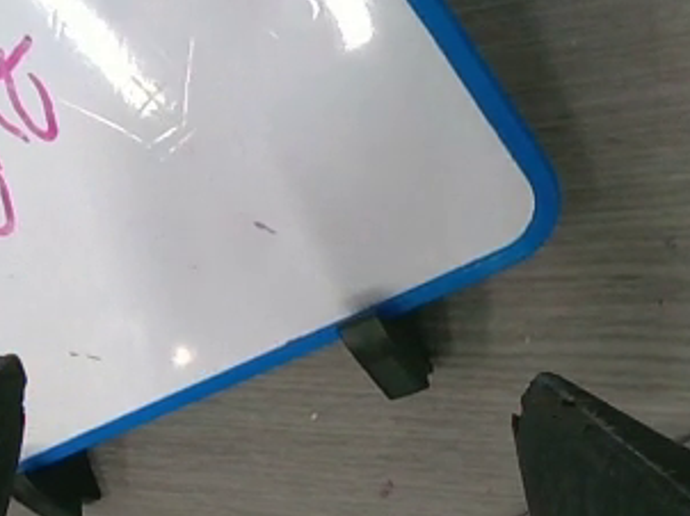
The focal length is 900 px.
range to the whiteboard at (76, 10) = 208 mm.
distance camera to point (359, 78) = 211 mm.
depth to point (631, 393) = 254 mm.
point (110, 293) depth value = 263 mm.
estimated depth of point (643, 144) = 248 mm.
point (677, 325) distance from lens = 247 mm.
